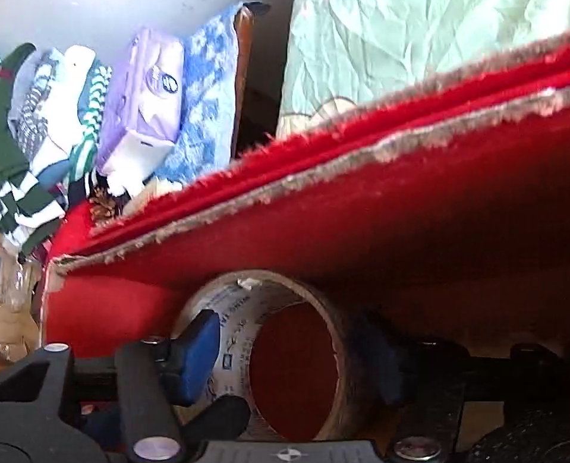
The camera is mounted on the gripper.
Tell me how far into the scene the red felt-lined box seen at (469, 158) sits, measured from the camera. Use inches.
3 in
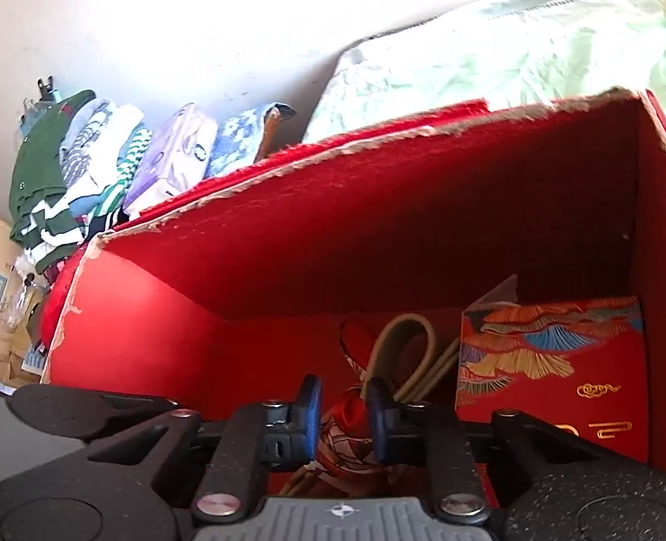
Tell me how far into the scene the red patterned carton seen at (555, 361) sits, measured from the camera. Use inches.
6 in
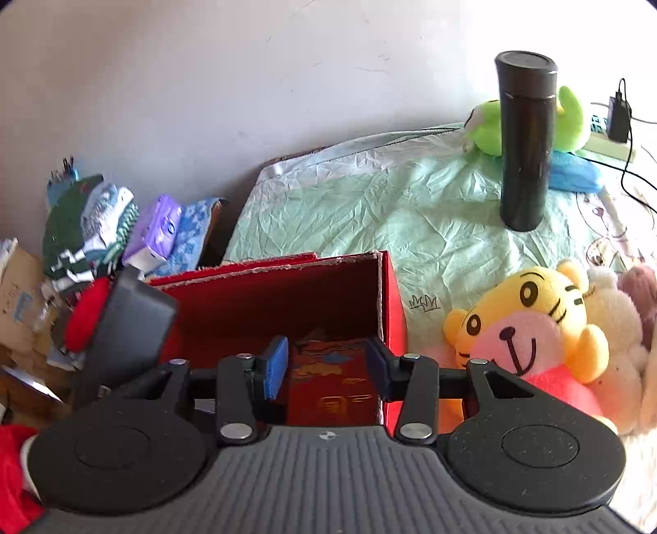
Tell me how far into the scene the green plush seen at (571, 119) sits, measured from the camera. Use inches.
10 in
